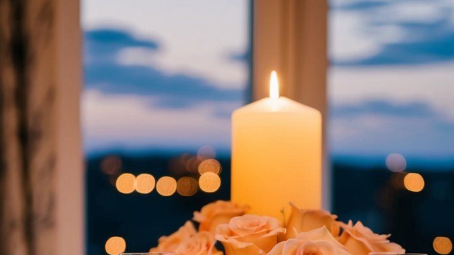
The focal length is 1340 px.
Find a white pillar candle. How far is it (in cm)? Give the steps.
Position in the image: (275, 155)
Edge pixels: (275, 72), (276, 217)
Size in pixels = √((276 - 275)² + (217 - 72)²) = 145 px
Actual size ≈ 12.4 cm
Depth = focal length × actual size / size in pixels = 1340 × 12.4 / 145 = 114.6 cm
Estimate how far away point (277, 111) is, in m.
1.151
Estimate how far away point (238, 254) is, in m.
1.028
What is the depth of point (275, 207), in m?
1.150
